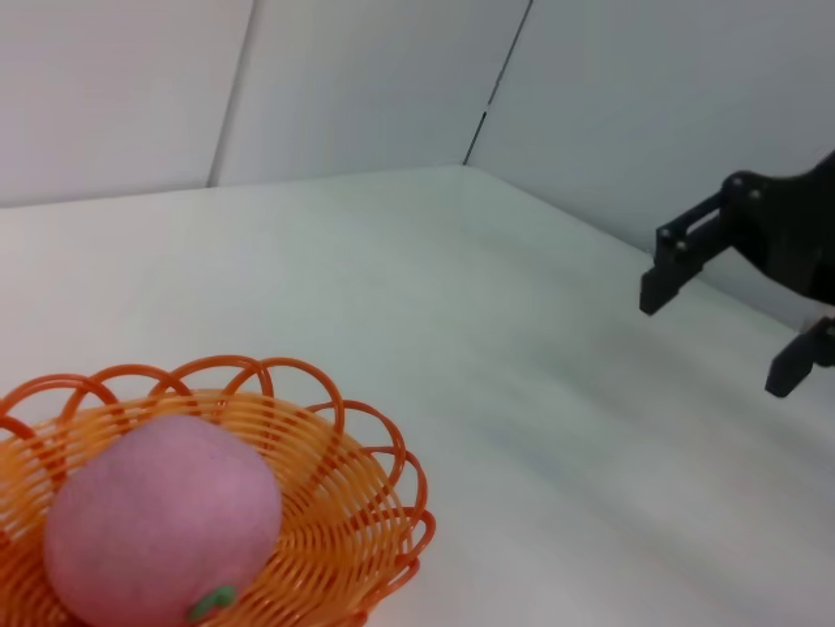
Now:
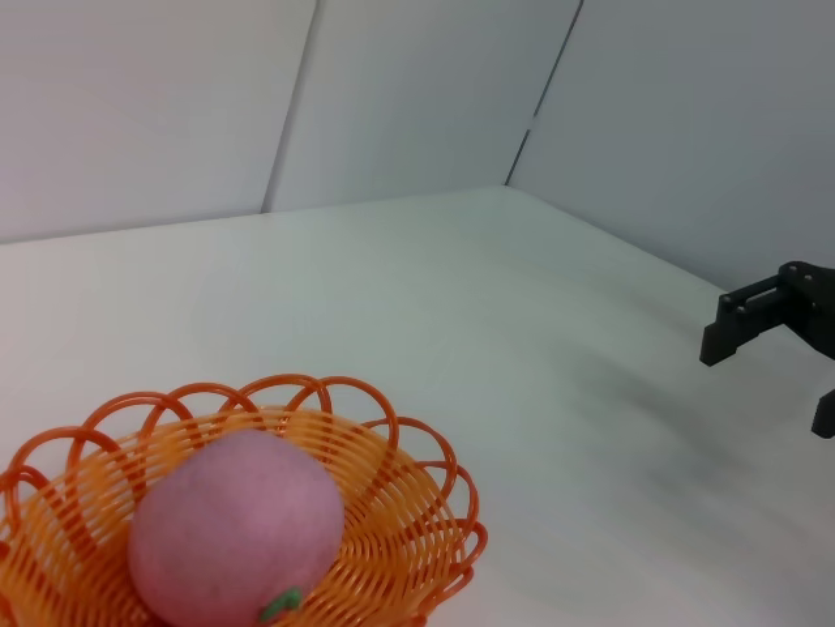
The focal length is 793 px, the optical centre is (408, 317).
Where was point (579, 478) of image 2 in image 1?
[533, 462]
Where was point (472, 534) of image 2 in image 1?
[420, 523]
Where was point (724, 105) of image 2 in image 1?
[682, 84]
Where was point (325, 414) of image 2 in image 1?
[266, 398]
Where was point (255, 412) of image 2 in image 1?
[188, 395]
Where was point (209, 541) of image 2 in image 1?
[129, 537]
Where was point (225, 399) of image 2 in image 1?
[155, 381]
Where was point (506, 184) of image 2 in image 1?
[464, 164]
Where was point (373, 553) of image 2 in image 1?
[316, 544]
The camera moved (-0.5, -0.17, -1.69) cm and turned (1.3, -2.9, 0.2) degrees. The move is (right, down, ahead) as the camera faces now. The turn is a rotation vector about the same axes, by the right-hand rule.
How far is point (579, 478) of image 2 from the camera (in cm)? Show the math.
In image 1: (533, 462)
Lens distortion: small
Without the rotation = (533, 462) rotated by (-1.3, 2.9, -0.2) degrees = (576, 482)
Disparity in y = 482 - 478 = 4 px, too small to triangulate
Depth by eye ≈ 41.0 cm
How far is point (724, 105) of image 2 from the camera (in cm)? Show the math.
In image 1: (682, 84)
Lens distortion: small
Without the rotation = (682, 84) rotated by (-1.3, 2.9, -0.2) degrees = (725, 98)
Disparity in y = 98 - 105 = -7 px, too small to triangulate
Depth by eye ≈ 78.8 cm
